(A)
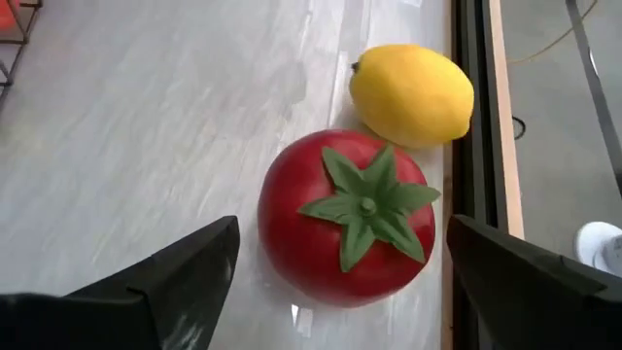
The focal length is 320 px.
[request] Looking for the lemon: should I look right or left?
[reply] Right.
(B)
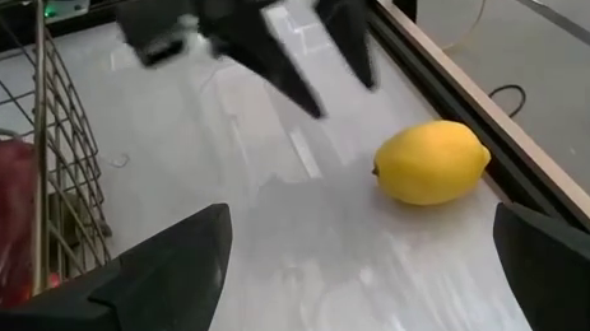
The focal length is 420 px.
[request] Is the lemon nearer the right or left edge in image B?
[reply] Right.
